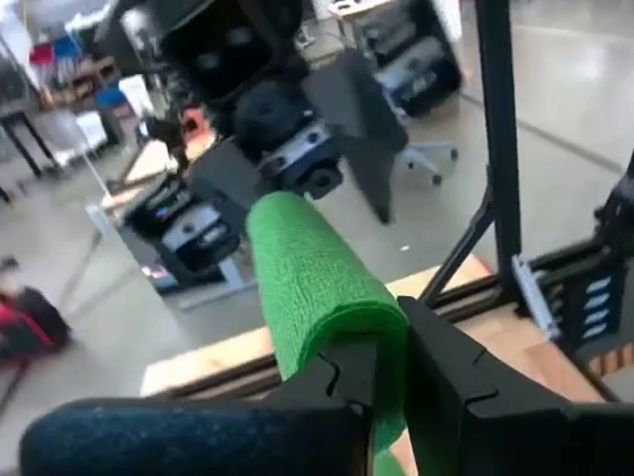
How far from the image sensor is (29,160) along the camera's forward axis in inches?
197.28

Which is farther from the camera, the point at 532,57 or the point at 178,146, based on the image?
the point at 532,57

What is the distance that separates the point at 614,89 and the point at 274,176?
12.778 ft

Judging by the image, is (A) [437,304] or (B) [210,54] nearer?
(B) [210,54]

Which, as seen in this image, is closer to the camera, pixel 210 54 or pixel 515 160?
pixel 210 54

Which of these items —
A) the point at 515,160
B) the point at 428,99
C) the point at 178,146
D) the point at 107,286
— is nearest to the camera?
the point at 428,99

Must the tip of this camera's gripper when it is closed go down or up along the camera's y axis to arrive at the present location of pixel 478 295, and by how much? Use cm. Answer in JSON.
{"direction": "down", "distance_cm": 9.3}

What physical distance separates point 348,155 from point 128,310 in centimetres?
278.1

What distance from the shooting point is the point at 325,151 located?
217mm

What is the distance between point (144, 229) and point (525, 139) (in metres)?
3.182

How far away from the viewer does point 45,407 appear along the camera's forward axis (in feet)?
7.078

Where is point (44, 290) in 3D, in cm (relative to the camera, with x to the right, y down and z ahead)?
(-194.4, 37.4, 318.4)

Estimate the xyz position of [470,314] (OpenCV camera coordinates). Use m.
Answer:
(0.293, 0.145, 0.794)

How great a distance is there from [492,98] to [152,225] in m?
0.531

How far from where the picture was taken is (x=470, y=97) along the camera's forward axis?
392.9 centimetres

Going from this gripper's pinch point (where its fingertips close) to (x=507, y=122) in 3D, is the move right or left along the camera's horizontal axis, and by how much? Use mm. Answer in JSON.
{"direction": "right", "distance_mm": 262}

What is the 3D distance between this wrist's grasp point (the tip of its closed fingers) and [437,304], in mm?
763

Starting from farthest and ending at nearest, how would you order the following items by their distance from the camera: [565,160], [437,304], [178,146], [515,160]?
[565,160] > [178,146] > [437,304] > [515,160]

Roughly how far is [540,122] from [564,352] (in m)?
2.880

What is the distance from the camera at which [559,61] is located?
12.974 ft

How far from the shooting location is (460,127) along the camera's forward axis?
3.488 m

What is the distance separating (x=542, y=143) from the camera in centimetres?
280.7

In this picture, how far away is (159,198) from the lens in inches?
8.59

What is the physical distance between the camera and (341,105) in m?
0.182

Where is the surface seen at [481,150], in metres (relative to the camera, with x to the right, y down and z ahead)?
(1.200, -0.641, 3.040)

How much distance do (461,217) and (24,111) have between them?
4681 millimetres

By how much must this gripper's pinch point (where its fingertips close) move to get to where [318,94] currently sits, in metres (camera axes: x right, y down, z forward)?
(-0.017, -0.082, 0.077)
